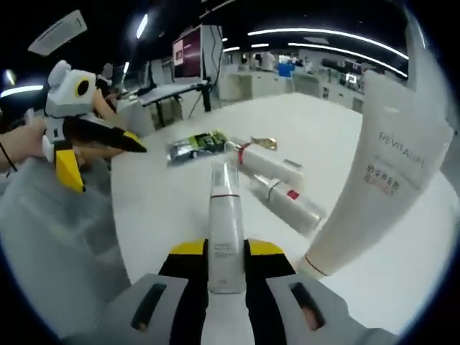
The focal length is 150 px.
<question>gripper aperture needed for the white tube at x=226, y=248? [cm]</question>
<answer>2.6 centimetres.</answer>
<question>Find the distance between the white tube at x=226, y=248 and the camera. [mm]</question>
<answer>102 millimetres.</answer>
